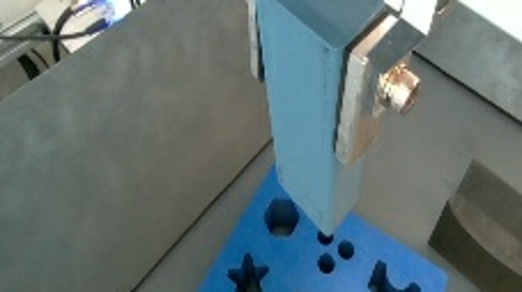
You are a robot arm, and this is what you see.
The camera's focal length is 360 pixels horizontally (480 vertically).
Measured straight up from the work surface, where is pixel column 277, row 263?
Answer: It's 50 mm up.
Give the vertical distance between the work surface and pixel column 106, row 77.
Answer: It's 140 mm up.
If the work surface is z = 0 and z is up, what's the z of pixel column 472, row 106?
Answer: Its height is 0 mm.
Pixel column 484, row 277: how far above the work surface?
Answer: It's 22 mm up.
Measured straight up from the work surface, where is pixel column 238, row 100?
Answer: Its height is 57 mm.
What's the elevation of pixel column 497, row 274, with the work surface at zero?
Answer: It's 39 mm up.
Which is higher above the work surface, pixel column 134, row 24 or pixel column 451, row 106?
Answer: Pixel column 134, row 24 is higher.
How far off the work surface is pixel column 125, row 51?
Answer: Its height is 147 mm.
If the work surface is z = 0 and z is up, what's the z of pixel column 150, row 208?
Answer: Its height is 42 mm.
